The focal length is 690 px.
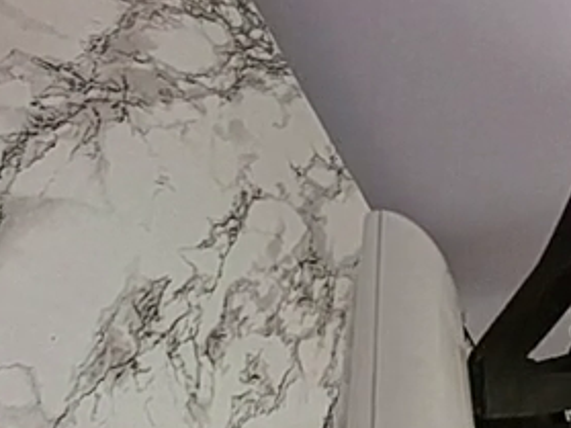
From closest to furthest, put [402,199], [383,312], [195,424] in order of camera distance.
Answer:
[383,312]
[195,424]
[402,199]

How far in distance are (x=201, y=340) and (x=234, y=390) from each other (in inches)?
1.49

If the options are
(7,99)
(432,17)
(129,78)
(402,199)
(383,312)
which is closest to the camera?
(383,312)

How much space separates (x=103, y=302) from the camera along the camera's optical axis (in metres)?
0.374

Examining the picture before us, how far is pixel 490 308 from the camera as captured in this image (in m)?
0.721

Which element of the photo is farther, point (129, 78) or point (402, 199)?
point (402, 199)

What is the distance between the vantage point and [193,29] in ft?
1.796

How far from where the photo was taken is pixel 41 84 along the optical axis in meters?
0.393

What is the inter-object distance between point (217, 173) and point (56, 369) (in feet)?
0.705

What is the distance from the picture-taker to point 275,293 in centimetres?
50.8

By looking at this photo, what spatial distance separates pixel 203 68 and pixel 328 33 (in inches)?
7.05

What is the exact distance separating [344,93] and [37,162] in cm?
38.2

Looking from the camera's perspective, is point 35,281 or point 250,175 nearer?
point 35,281

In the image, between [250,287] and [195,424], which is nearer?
[195,424]

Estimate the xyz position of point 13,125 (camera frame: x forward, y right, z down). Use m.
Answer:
(0.364, -0.152, -0.048)

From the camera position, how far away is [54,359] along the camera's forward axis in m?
0.332

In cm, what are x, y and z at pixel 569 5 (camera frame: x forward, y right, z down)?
(57.1, 25.3, -19.4)

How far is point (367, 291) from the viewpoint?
0.403 ft

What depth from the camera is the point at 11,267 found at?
33.3cm

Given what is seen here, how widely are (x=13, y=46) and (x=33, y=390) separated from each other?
0.643ft

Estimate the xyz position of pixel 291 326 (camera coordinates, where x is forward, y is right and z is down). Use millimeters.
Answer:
(509, 4, 83)

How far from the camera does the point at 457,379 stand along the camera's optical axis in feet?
0.355

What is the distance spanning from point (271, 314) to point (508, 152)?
30.6 centimetres
